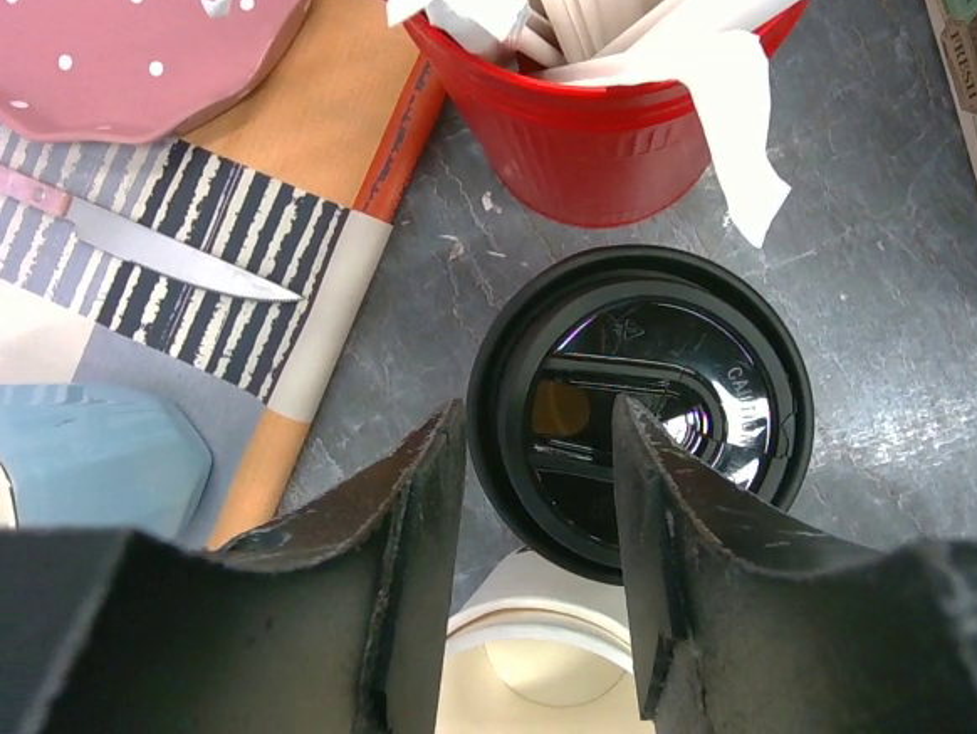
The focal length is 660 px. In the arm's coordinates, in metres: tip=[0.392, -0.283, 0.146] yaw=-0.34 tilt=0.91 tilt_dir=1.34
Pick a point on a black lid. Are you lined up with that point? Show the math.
Black lid: pixel (650, 323)
Where the gripper would land if lowered straight down: (543, 412)
Offset right in the picture ≈ 0.025 m
Offset up in the picture ≈ 0.020 m
Picture right, in the arm's axes = (cos(yaw), sin(yaw)) = (cos(-0.34), sin(-0.34)) = (0.943, -0.333)
Picture up, in the arm's axes = (-sin(yaw), cos(yaw)) = (0.333, 0.943)
Move = offset right · picture right + offset up · picture up = 0.025 · (0.943, -0.333) + 0.020 · (0.333, 0.943) = (0.030, 0.011) m
Target = tip + move = (0.392, -0.283) + (0.030, 0.011) = (0.422, -0.272) m
Length of the move = √(0.030² + 0.011²) = 0.032 m
Lined up (within 0.02 m)? 0.032 ≥ 0.02, so no
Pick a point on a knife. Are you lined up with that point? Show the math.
Knife: pixel (103, 229)
Where the gripper would land if lowered straight down: (543, 412)
Offset right in the picture ≈ -0.219 m
Offset up in the picture ≈ 0.070 m
Picture right, in the arm's axes = (cos(yaw), sin(yaw)) = (cos(-0.34), sin(-0.34)) = (0.943, -0.333)
Picture up, in the arm's axes = (-sin(yaw), cos(yaw)) = (0.333, 0.943)
Move = offset right · picture right + offset up · picture up = -0.219 · (0.943, -0.333) + 0.070 · (0.333, 0.943) = (-0.183, 0.139) m
Target = tip + move = (0.392, -0.283) + (-0.183, 0.139) = (0.209, -0.144) m
Length of the move = √((-0.183)² + 0.139²) = 0.230 m
Lined up (within 0.02 m)? 0.230 ≥ 0.02, so no
